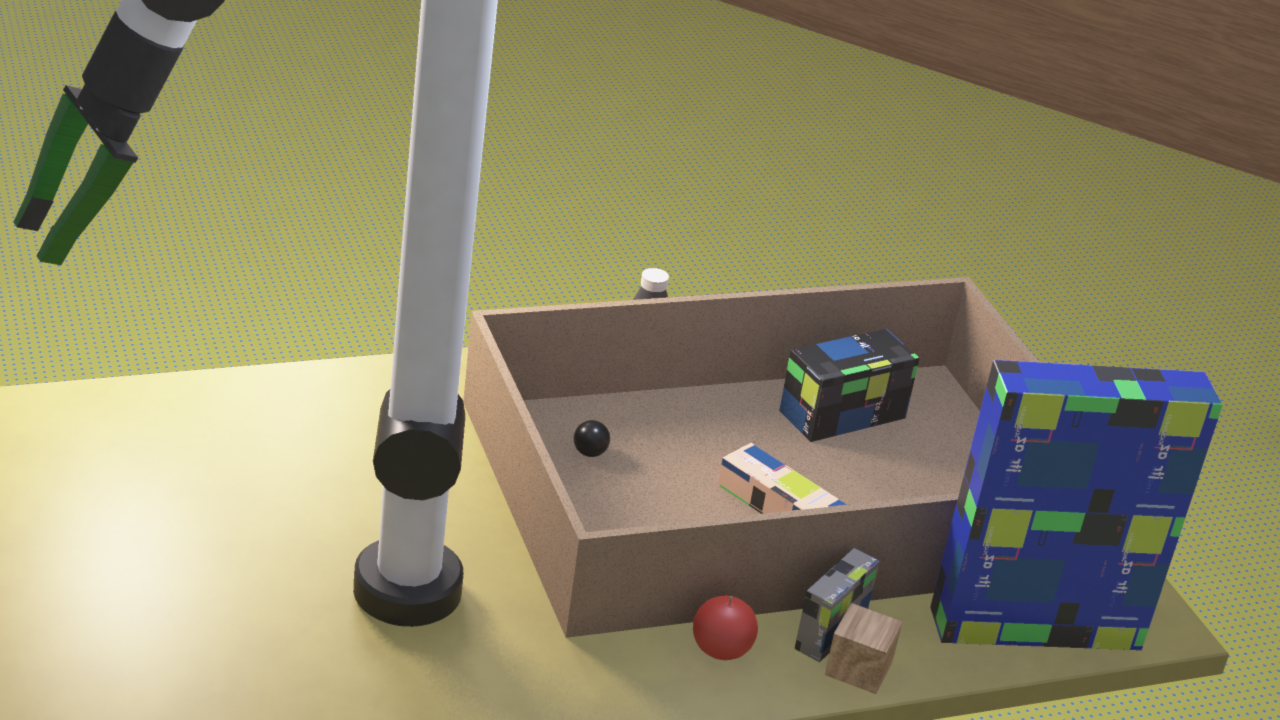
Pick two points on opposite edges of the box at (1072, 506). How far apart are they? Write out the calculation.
True span ≈ 21.9 cm
Endpoints: (963, 479), (1179, 534)
Span in pixels = √((1179 − 963)² + (534 − 479)²) = 223 px
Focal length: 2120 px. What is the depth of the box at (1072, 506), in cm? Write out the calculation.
Distance from the camera = focal length × true span ÷ span in pixels = 2120 × 21.9 ÷ 223 = 208.2 cm
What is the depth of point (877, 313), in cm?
245.2
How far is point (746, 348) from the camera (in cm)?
241.9
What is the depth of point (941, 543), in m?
2.13
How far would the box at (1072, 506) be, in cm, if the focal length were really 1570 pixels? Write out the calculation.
Distance from the camera = focal length × true span ÷ span in pixels = 1570 × 21.9 ÷ 223 = 154.2 cm
